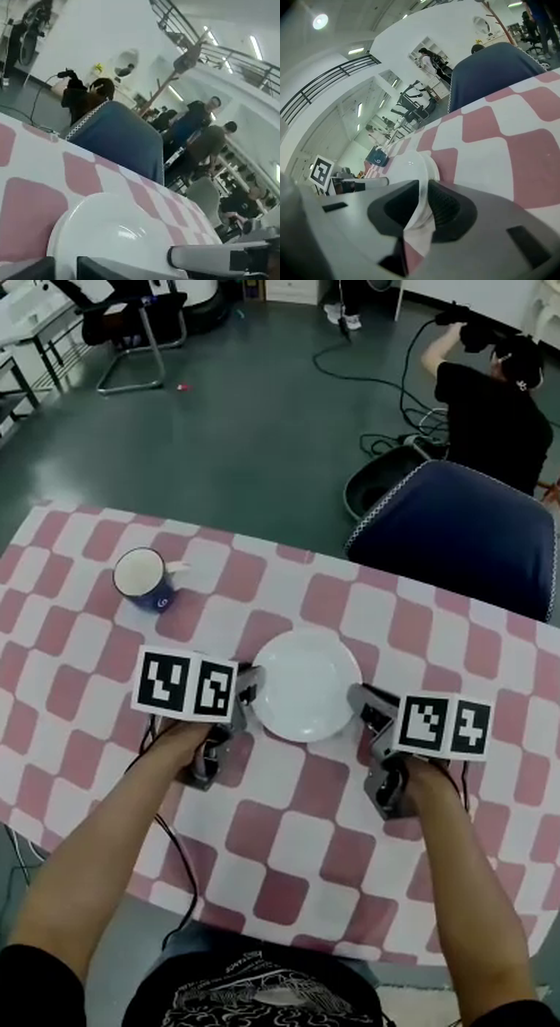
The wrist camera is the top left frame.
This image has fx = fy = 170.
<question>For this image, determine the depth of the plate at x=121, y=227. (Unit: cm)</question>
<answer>About 14.7 cm.</answer>
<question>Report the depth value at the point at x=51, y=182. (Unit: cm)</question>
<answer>About 16.5 cm.</answer>
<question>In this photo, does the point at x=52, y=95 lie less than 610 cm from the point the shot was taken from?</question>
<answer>Yes.</answer>
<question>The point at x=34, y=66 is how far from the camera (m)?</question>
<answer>About 2.595 m.</answer>
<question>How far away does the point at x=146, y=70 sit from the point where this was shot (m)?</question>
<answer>About 3.903 m.</answer>
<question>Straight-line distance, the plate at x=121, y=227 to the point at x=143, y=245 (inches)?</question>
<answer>About 1.2 in.</answer>
